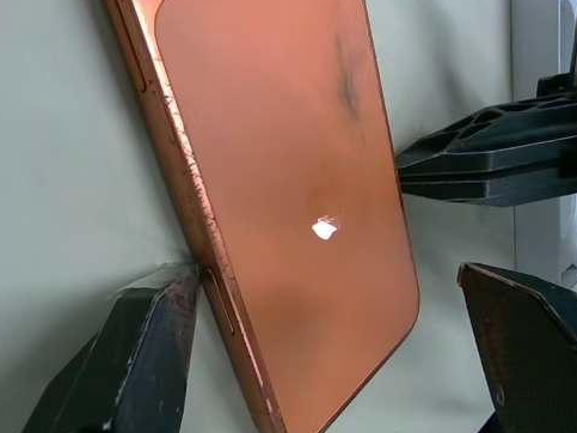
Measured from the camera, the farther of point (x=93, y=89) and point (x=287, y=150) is point (x=287, y=150).
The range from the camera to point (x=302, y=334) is 11.2 centimeters.
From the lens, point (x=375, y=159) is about 13.3 centimeters away.
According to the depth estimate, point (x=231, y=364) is 10.8 centimeters from the camera.
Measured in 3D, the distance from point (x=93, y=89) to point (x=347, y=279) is 7.5 centimeters.
